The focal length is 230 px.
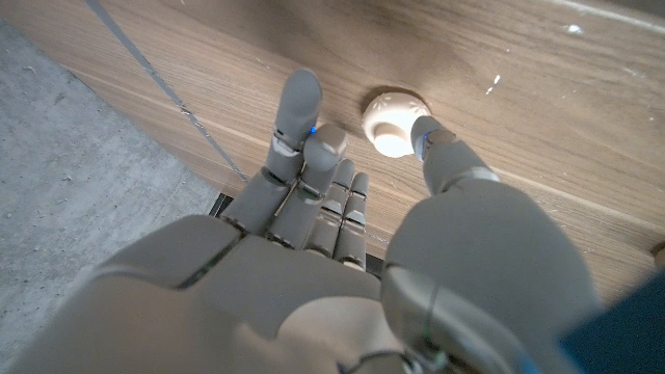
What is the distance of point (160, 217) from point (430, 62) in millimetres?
736

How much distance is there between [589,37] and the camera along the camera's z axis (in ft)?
0.315

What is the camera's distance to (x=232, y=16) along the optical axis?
0.153m

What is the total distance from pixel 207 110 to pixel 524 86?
31.0cm

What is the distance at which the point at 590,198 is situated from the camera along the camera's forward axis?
0.174m

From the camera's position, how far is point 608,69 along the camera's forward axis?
103 millimetres

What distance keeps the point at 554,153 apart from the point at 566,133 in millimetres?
18

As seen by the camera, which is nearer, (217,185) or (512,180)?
(512,180)

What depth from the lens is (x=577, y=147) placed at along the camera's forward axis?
141mm

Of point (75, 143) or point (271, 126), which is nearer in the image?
point (271, 126)

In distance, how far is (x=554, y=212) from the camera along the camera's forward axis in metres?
0.204

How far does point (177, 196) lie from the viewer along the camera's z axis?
2.155 feet

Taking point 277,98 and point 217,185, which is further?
point 217,185

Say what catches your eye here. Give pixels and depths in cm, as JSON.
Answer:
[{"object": "cream disc", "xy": [395, 124], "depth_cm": 15.6}]

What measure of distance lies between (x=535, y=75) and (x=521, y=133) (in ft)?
0.137

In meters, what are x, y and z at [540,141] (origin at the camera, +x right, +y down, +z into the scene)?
(0.130, -0.031, 0.147)

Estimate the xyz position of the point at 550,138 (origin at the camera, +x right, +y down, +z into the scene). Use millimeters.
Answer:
(132, -32, 143)

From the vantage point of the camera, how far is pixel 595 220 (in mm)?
193
